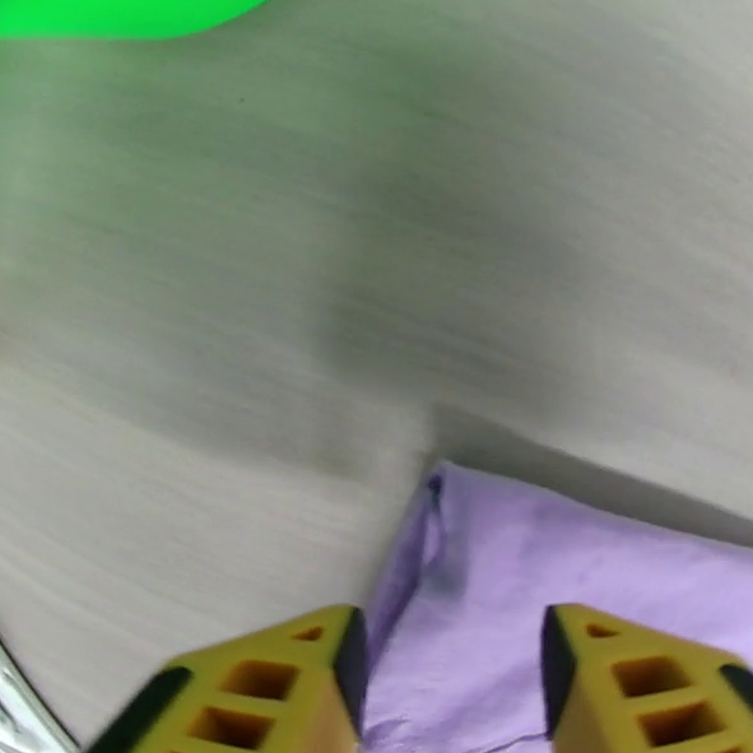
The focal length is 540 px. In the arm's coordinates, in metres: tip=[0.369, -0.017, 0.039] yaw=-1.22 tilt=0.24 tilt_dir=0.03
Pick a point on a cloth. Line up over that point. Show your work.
Cloth: pixel (491, 549)
Going straight down, the gripper lands at: (433, 551)
Error right in the image ≈ 0.014 m
Error up in the image ≈ 0.000 m
Image right, in the arm's axes = (cos(yaw), sin(yaw)) = (cos(-1.22), sin(-1.22)) = (0.344, -0.939)
Image up, in the arm's axes = (-sin(yaw), cos(yaw)) = (0.939, 0.344)
Move = error right · image right + error up · image up = 0.014 · (0.344, -0.939) + 0.000 · (0.939, 0.344) = (0.005, -0.013) m
Target = tip + move = (0.369, -0.017) + (0.005, -0.013) = (0.374, -0.030) m
Length of the move = √(0.005² + (-0.013)²) = 0.014 m
Lined up to begin with (within 0.02 m)? 0.014 < 0.02, so yes
